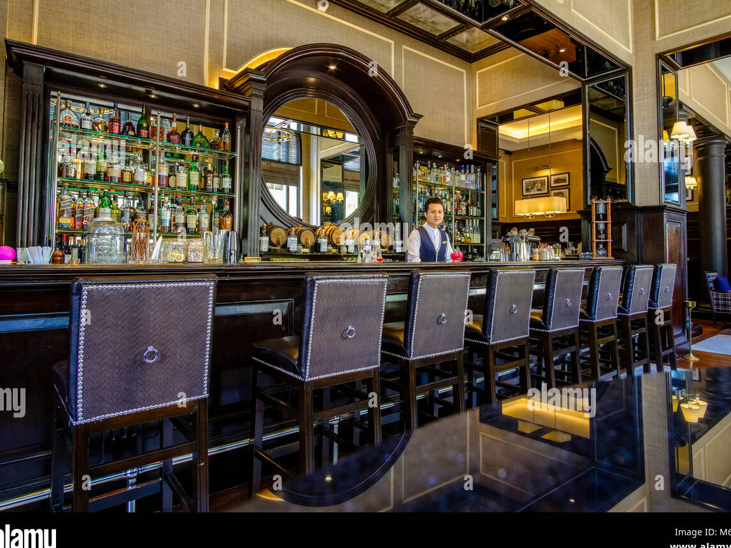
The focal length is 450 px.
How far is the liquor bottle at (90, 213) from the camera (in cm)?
342.4
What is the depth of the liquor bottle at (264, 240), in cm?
433.2
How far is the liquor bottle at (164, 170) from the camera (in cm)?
372.3
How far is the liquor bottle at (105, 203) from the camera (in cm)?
337.3
